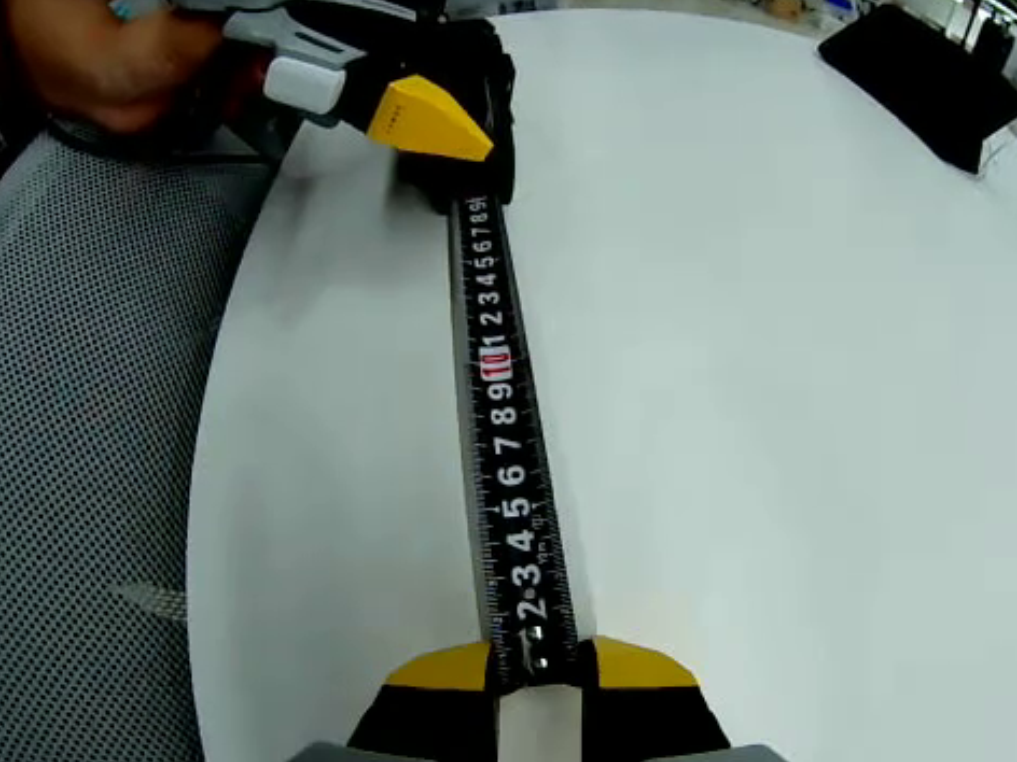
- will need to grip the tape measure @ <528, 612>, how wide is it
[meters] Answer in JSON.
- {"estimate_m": 0.021}
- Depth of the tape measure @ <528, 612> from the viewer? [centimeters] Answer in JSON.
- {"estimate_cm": 11.0}
